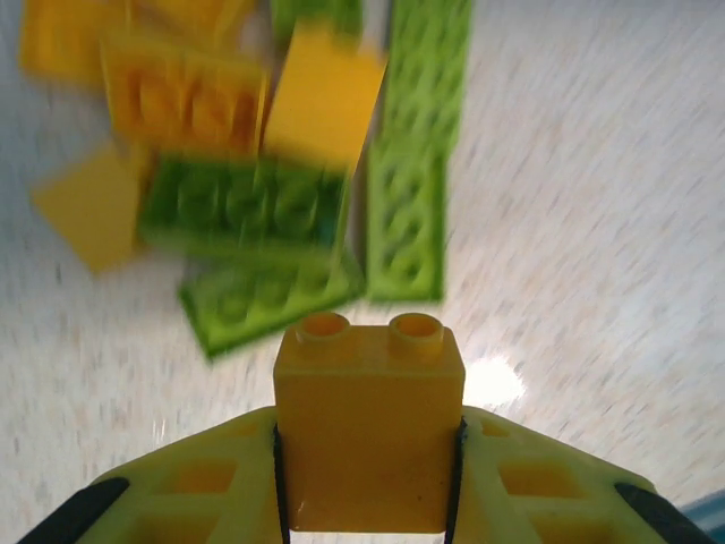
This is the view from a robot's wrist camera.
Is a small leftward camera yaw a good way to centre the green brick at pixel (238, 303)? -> yes
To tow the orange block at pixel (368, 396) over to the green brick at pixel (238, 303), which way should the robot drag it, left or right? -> left
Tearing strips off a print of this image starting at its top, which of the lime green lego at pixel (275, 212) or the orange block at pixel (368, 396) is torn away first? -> the lime green lego
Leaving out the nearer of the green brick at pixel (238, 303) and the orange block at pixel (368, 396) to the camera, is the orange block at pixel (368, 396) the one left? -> no
